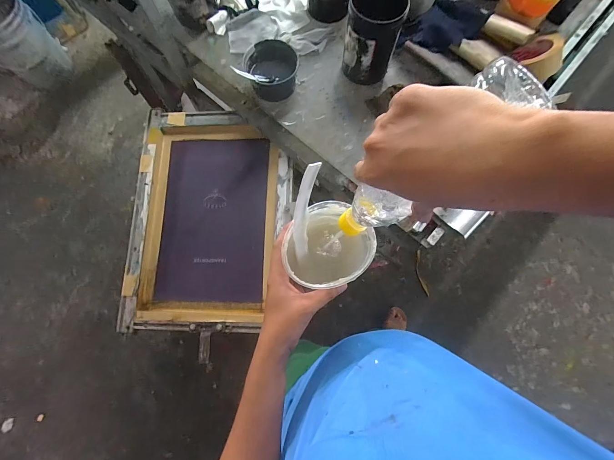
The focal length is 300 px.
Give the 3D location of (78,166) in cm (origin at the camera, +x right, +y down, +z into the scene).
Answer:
(-109.8, -30.5, 142.2)

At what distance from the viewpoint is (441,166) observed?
186 mm

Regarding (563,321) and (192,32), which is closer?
(192,32)

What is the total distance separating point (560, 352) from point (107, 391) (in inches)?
76.88

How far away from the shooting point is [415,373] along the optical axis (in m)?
0.310

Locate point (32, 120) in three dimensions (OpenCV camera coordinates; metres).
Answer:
(-1.320, -0.528, 1.423)

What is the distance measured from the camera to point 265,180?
73.4 centimetres

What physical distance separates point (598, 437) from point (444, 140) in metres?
1.702

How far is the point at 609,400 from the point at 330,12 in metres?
1.739

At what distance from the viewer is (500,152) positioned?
16.4cm

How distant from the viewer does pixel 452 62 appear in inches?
24.44

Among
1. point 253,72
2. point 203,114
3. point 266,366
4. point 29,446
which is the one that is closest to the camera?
point 266,366

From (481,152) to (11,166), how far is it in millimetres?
1981

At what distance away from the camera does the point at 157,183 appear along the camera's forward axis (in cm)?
74.8

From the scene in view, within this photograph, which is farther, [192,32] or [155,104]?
[155,104]

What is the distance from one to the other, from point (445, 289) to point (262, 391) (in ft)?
3.951

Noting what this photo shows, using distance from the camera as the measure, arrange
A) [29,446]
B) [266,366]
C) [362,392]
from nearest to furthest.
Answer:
1. [362,392]
2. [266,366]
3. [29,446]

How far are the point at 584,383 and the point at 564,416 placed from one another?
0.158 meters

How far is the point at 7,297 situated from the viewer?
1.329m

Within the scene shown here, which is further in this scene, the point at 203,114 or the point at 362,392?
the point at 203,114

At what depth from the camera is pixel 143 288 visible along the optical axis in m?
0.706

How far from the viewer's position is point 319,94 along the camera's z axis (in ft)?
2.157

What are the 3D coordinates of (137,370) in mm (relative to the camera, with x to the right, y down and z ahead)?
(-746, 616, 1299)
